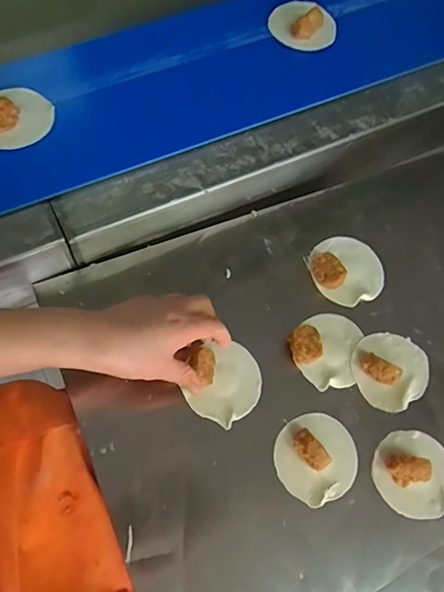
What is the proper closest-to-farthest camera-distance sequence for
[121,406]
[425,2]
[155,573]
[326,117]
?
[155,573] < [121,406] < [326,117] < [425,2]

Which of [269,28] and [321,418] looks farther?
[269,28]

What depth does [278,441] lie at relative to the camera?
0.462 metres

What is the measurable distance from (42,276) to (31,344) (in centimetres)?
16.5

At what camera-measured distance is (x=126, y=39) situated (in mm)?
612

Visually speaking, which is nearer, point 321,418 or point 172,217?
point 321,418

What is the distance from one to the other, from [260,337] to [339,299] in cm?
10.3

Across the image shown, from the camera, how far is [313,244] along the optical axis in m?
0.565

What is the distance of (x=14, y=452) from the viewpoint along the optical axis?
0.441 meters

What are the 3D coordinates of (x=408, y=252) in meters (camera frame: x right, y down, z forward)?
(0.227, -0.050, 0.575)

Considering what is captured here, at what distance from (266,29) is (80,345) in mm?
492

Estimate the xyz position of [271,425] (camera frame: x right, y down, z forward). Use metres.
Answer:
(0.051, 0.138, 0.469)

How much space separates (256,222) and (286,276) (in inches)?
3.07

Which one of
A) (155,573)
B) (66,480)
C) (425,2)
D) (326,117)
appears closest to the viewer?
(155,573)

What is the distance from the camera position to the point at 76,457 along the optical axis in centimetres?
47.1

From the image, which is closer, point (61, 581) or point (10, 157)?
point (61, 581)

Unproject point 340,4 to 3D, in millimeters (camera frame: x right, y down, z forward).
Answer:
(155, -382, 660)

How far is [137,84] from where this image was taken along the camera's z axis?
60.2cm

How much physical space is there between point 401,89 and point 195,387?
46.0cm

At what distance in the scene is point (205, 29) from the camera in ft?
1.975

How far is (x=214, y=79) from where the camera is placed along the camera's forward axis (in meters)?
0.639

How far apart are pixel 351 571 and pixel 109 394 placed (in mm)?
315

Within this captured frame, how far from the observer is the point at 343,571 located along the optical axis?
41.8 centimetres
